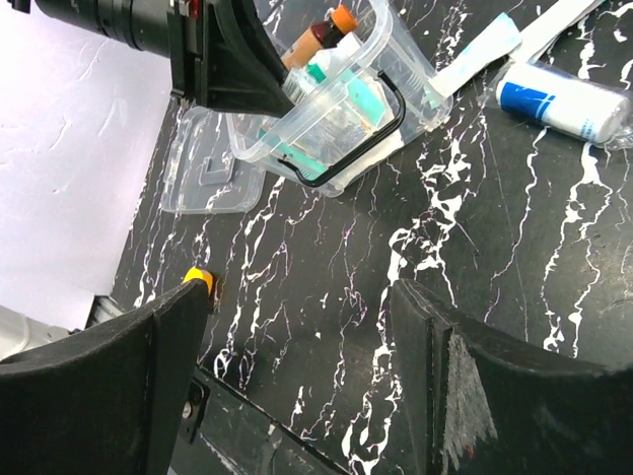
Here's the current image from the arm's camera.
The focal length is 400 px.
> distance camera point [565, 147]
28.3 cm
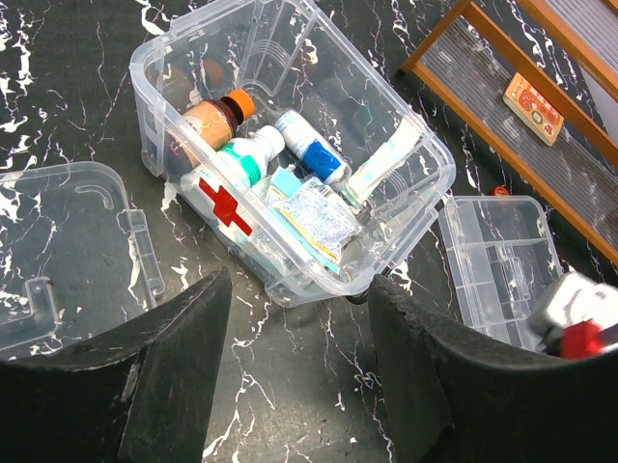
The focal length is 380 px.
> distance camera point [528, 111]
54.6 cm
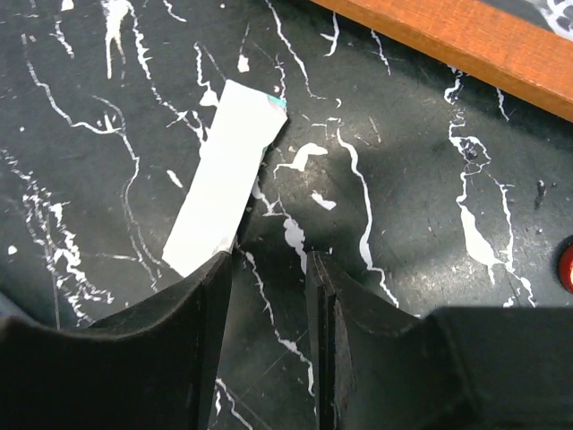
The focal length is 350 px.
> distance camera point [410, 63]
13.9 cm
